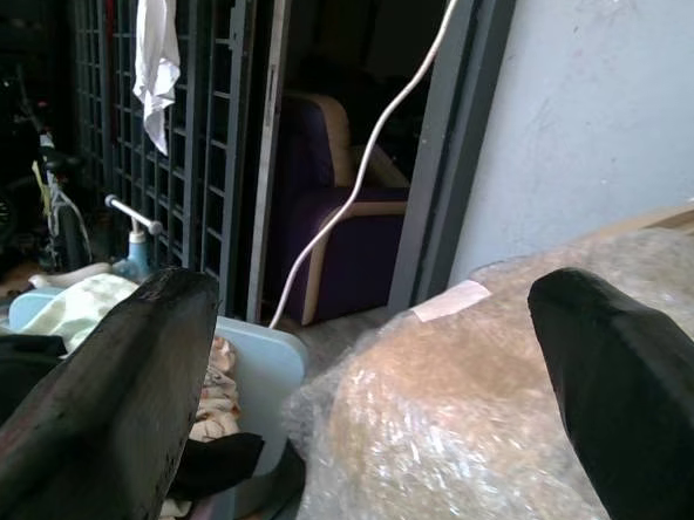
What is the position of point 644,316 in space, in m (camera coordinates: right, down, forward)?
(0.046, 0.009, 0.074)

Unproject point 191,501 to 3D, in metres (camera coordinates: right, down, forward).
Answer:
(-0.114, 0.178, 0.346)

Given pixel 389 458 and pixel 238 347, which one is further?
pixel 238 347

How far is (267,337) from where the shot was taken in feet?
1.84

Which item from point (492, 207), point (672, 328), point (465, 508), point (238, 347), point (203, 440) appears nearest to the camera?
point (672, 328)

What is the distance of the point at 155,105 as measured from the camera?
1.39m

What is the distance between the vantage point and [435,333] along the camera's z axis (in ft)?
0.71

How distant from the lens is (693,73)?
55.8 cm

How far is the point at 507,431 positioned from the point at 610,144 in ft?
1.94

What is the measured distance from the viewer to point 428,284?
32.34 inches

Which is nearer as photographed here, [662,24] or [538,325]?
[538,325]

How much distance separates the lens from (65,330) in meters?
0.49

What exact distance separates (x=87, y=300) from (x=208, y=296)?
0.49 metres

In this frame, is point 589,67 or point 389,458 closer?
point 389,458

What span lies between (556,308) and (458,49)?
2.160 feet

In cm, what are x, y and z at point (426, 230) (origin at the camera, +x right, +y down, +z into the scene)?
(13.2, -5.0, 79.2)

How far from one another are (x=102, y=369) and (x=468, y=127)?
0.73 m

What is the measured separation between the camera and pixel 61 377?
6.1cm

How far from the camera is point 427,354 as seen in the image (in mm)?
208

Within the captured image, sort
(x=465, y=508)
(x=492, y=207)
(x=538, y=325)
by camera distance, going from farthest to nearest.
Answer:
(x=492, y=207), (x=465, y=508), (x=538, y=325)

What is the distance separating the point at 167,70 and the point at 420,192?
0.88m

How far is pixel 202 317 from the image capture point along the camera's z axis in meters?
0.09

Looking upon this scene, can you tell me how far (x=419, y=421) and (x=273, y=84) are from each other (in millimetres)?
1246
